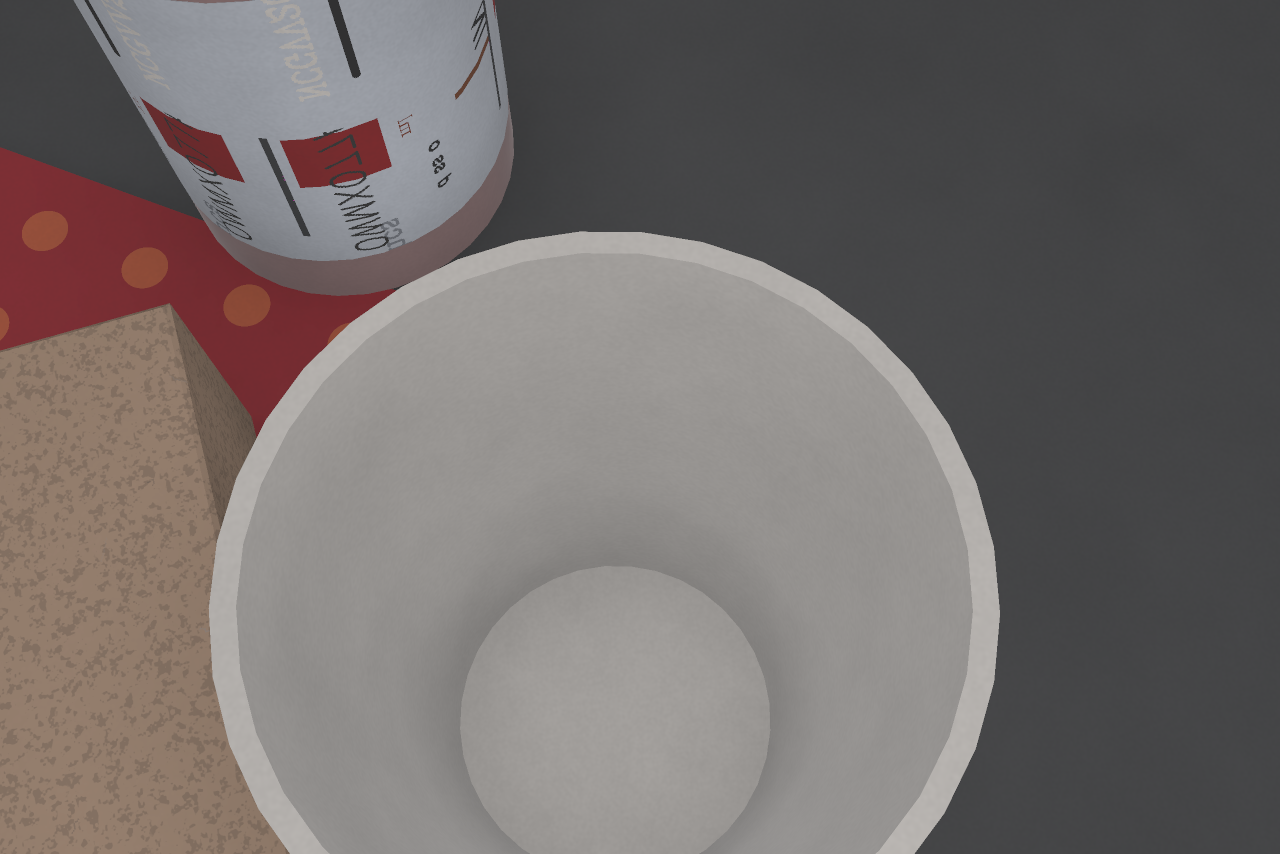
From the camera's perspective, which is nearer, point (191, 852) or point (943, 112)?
point (191, 852)

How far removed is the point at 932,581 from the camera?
0.534 feet

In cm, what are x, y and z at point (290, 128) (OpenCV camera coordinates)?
(-5.6, -4.8, 21.8)

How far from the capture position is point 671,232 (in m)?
0.282

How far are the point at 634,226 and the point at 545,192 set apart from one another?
0.067ft

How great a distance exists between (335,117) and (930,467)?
0.380 ft

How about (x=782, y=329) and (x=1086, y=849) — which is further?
(x=1086, y=849)

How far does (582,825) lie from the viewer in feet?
0.770

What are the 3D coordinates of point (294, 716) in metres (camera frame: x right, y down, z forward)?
(-0.041, 0.034, 0.159)

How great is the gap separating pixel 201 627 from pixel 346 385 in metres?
0.055

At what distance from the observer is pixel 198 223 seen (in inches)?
10.98

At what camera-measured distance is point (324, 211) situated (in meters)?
0.242

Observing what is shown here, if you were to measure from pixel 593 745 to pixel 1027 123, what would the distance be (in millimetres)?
162

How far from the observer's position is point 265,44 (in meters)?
0.198

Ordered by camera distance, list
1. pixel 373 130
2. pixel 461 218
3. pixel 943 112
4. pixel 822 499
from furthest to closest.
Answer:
pixel 943 112 > pixel 461 218 > pixel 373 130 > pixel 822 499

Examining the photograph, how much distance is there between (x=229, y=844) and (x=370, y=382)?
0.228ft

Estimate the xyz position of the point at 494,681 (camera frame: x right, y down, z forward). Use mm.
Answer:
(-26, 46, 244)

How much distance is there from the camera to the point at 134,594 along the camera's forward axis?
198 millimetres

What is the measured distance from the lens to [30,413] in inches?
8.21

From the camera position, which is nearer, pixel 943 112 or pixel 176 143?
pixel 176 143

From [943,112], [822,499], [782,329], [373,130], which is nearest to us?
[782,329]

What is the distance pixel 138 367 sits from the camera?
211 millimetres

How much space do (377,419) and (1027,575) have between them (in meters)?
0.138
